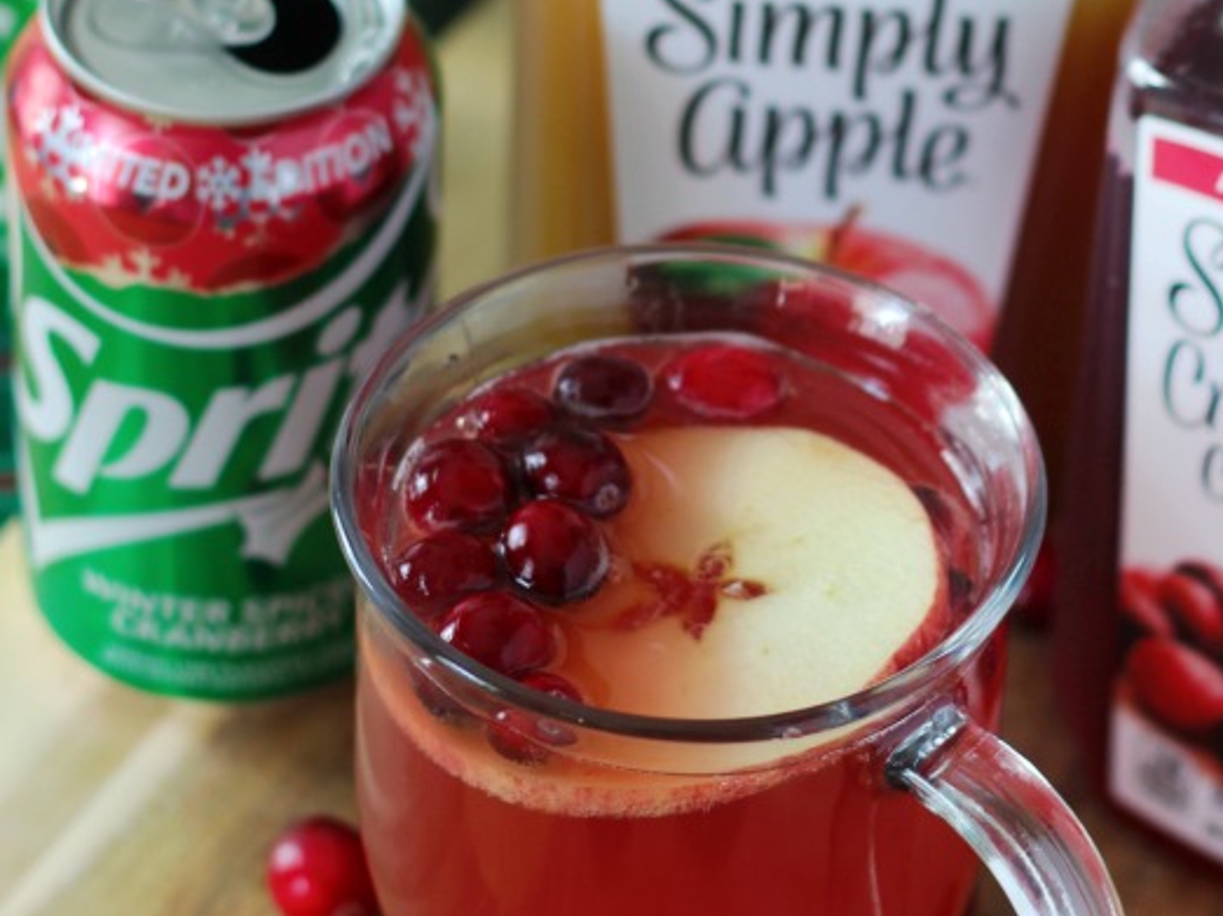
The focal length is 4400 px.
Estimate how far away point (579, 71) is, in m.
0.70
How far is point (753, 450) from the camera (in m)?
0.61
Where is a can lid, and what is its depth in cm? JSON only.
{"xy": [223, 8], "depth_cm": 64.8}
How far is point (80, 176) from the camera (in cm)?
63.2
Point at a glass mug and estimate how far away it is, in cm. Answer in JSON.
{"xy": [708, 830], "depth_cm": 56.6}
